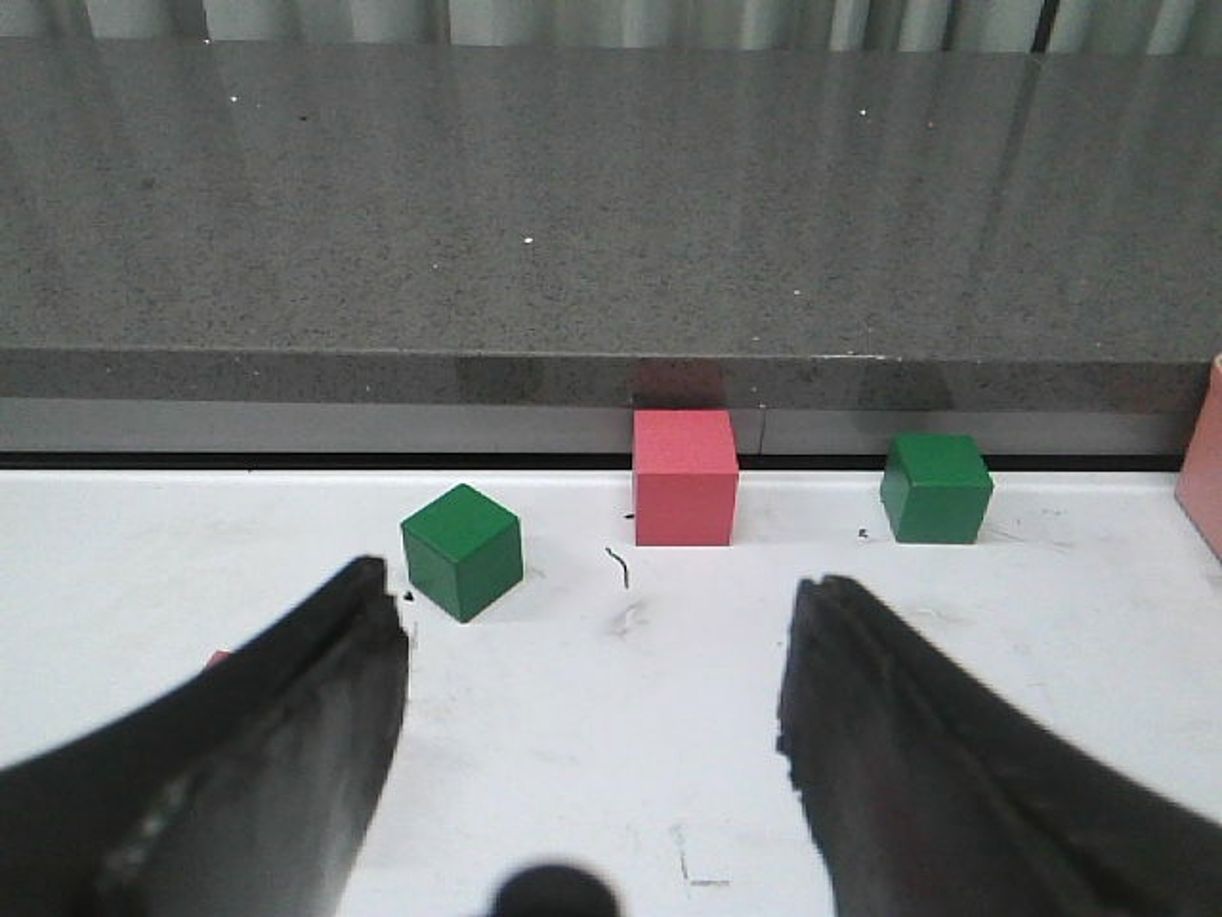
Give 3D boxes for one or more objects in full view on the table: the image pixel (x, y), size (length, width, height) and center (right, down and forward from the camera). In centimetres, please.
- green cube: [463, 551]; [5.0, 5.0, 4.9]; [-8.3, 5.7, 53.3] cm
- red block: [686, 470]; [5.8, 5.3, 6.1]; [4.3, 1.6, 57.4] cm

